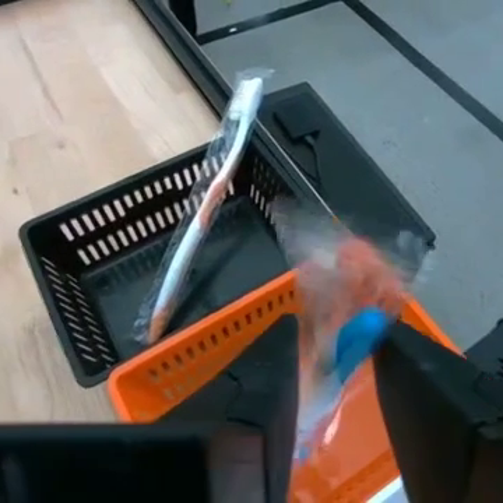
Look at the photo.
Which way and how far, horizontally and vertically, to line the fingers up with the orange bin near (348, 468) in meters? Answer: 0.021 m right, 0.136 m down.
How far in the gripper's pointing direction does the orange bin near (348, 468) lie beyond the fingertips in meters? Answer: 0.090 m.
